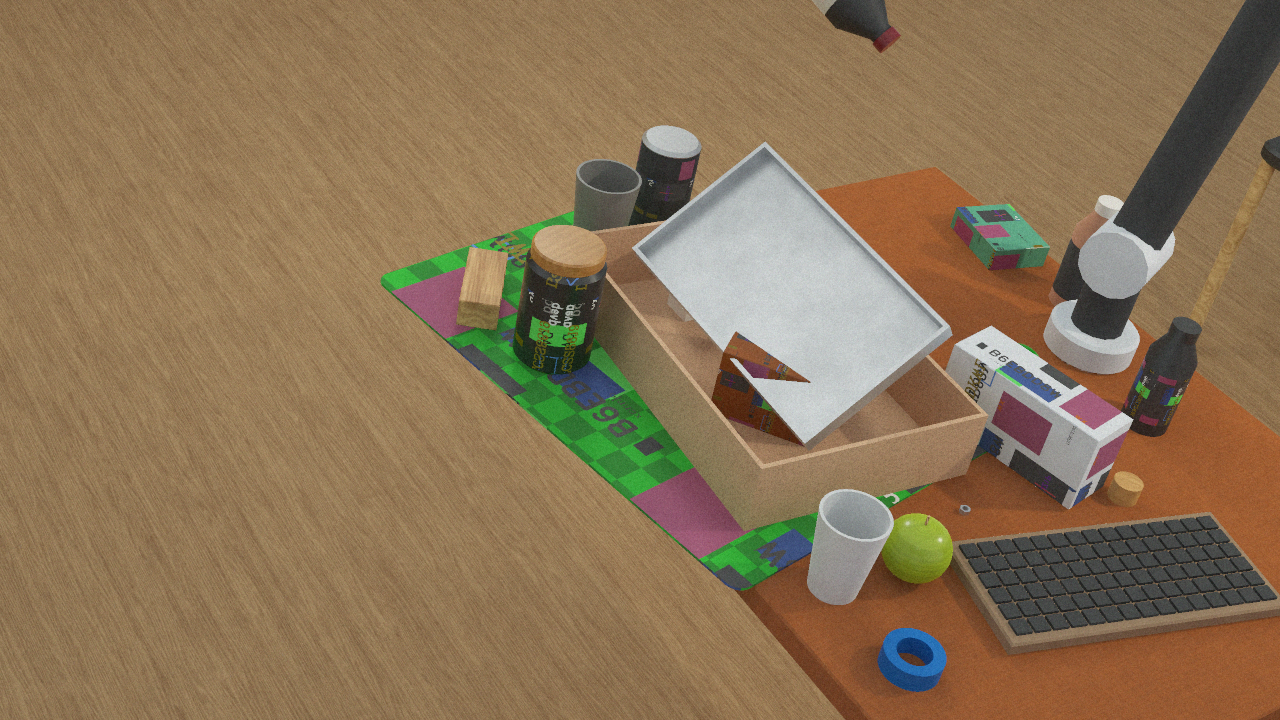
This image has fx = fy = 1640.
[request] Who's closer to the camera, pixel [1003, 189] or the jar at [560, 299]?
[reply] The jar at [560, 299].
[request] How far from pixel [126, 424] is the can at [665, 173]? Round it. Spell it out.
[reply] Four feet.
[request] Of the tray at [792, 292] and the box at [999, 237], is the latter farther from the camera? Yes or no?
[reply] Yes.
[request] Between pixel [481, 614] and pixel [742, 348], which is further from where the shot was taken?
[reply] Pixel [481, 614].
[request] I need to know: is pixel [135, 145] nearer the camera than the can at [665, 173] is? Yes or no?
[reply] No.
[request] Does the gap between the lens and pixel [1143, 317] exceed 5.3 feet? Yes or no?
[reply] Yes.
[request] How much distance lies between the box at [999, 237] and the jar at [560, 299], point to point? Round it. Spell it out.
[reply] Two feet.
